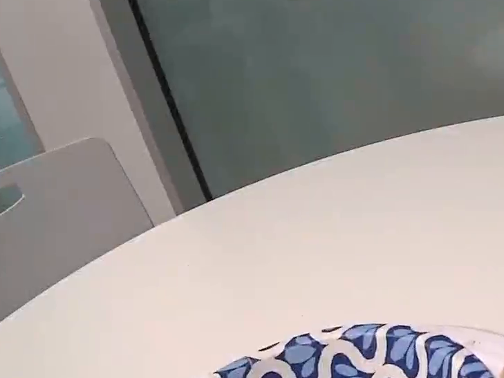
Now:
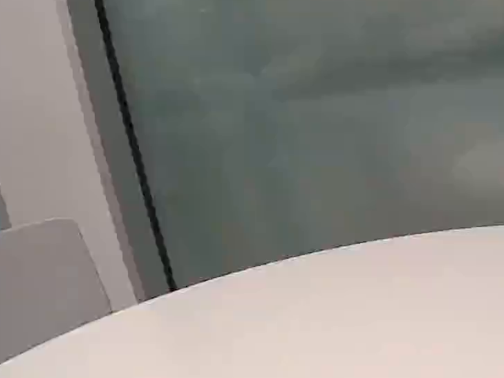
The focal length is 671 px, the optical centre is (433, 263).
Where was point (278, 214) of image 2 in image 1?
[303, 113]
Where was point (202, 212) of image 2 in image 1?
[228, 118]
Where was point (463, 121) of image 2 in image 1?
[482, 4]
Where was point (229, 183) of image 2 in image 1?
[252, 86]
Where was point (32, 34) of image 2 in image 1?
out of view
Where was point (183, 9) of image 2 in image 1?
out of view
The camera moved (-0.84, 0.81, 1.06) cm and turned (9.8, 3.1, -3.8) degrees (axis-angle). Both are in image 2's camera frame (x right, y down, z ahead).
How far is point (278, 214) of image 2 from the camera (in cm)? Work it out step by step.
In image 1: (303, 113)
Lens distortion: small
Corrected for the turn = (303, 113) rotated by (-9.8, -3.1, 3.8) degrees = (275, 220)
Shift in y = 220 - 214 = 6 px, too small to triangulate
Estimated depth ≈ 118.7 cm
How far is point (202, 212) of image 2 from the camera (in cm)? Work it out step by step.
In image 1: (228, 118)
Lens distortion: small
Corrected for the turn = (228, 118) rotated by (-9.8, -3.1, 3.8) degrees = (199, 219)
Shift in y = 219 - 212 = 7 px, too small to triangulate
Estimated depth ≈ 129.2 cm
